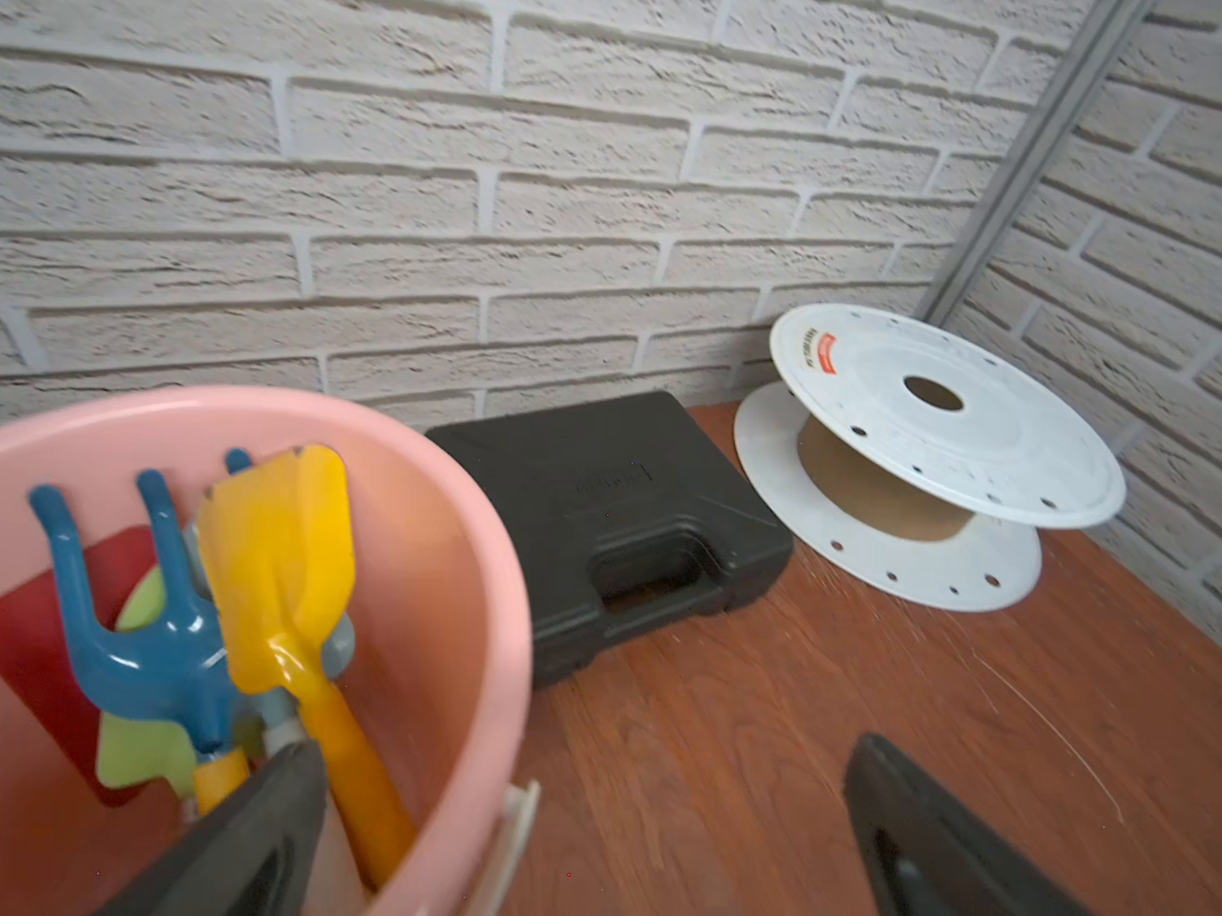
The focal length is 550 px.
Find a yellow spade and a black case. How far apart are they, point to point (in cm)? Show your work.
Yellow spade: pixel (277, 555), depth ~ 22.1 cm
Black case: pixel (645, 535), depth ~ 37.0 cm
Gap in the image plane ~ 16.5 cm
Depth gap = 37.0 - 22.1 = 14.9 cm
Straight-line distance = sqrt(gap in the image plane**2 + depth gap**2) = sqrt(16.5**2 + 14.9**2) = 22.2 cm
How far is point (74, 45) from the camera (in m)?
0.287
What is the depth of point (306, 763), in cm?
8.8
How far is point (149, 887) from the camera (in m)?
0.063
